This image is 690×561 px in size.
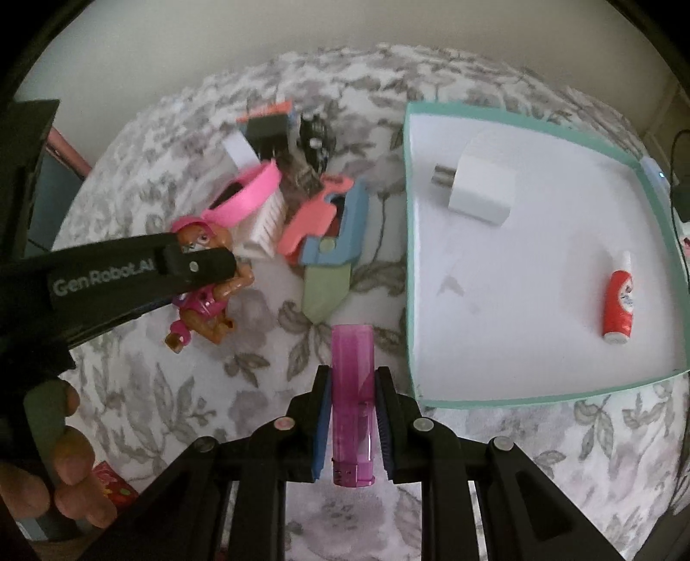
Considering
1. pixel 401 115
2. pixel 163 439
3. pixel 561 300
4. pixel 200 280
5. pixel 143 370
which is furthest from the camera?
pixel 401 115

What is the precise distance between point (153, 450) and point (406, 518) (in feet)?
0.70

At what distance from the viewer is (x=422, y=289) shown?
0.16 m

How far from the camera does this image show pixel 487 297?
0.15 m

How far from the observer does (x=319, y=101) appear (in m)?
0.24

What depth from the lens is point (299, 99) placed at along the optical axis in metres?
0.25

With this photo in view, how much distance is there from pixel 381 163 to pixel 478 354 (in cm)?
16.5

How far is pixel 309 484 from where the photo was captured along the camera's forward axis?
0.459ft

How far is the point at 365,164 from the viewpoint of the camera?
7.89 inches

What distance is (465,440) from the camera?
0.07m

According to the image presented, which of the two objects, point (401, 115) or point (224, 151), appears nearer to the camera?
point (401, 115)

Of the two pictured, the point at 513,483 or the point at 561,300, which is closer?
the point at 513,483

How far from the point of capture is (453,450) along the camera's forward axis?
6.4 centimetres

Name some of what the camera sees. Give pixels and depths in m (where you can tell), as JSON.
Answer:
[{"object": "small red tube", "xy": [619, 304]}, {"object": "teal-rimmed white tray", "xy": [410, 242], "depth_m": 0.144}, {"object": "white charger plug", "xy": [481, 181], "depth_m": 0.146}, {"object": "translucent purple lighter", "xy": [352, 389], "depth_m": 0.112}, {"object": "pink brush", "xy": [259, 203], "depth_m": 0.151}]

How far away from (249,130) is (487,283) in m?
0.24

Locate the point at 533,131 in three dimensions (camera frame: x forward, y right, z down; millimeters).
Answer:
(166, 176, -165)

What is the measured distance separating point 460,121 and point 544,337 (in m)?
0.19

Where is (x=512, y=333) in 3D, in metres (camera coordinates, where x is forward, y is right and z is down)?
(0.143, 0.102, 0.018)
